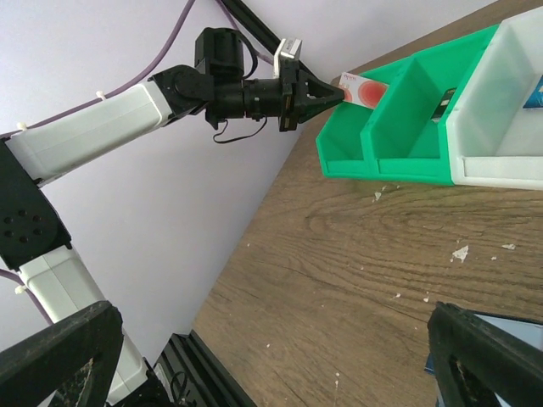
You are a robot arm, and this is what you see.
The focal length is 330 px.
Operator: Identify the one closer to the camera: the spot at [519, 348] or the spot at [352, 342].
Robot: the spot at [519, 348]
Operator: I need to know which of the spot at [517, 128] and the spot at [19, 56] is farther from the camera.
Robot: the spot at [19, 56]
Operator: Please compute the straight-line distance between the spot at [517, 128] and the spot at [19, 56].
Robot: approximately 793 mm
